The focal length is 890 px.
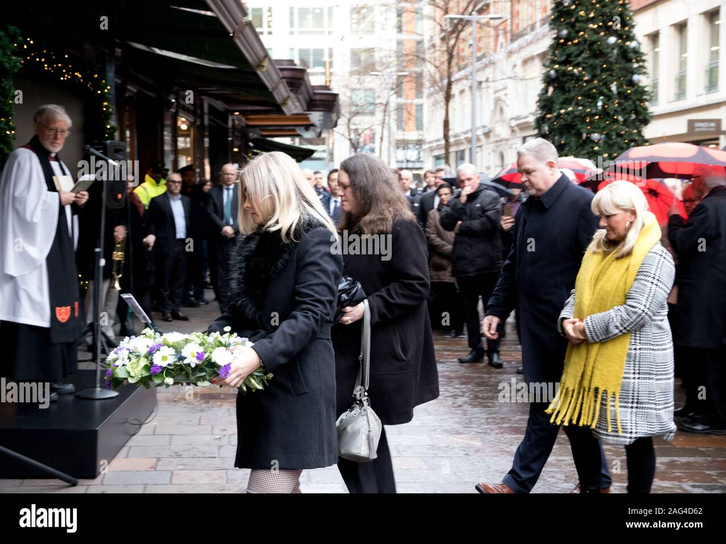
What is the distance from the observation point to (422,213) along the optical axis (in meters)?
12.0

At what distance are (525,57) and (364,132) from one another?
27374 mm

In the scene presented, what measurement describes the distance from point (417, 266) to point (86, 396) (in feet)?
9.54

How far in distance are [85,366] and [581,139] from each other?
1088 centimetres

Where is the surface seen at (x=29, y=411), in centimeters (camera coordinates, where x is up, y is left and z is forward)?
(-91, 217, 580)

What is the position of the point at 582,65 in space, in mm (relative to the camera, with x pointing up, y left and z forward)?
(3825, -4051, 16478)

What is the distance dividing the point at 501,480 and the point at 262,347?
2670 mm

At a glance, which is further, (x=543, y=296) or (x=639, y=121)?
(x=639, y=121)

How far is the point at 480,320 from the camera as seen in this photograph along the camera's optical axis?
1318cm

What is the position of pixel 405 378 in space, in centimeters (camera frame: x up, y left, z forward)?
(-53, -21, 447)

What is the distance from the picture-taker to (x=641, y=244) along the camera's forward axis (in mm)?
4456

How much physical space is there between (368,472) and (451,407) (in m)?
3.34

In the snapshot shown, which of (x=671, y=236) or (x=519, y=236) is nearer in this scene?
(x=519, y=236)

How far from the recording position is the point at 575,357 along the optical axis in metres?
4.73

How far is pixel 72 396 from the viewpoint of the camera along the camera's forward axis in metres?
6.27

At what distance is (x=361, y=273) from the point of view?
15.1 ft

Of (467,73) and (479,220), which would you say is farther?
(467,73)

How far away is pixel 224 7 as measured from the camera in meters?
7.58

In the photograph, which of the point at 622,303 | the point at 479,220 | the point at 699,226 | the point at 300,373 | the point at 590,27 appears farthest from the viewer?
the point at 590,27

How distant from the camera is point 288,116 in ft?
74.1

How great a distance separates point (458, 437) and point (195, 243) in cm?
774

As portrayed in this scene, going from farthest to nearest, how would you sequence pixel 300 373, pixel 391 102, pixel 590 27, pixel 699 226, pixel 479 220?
1. pixel 391 102
2. pixel 590 27
3. pixel 479 220
4. pixel 699 226
5. pixel 300 373
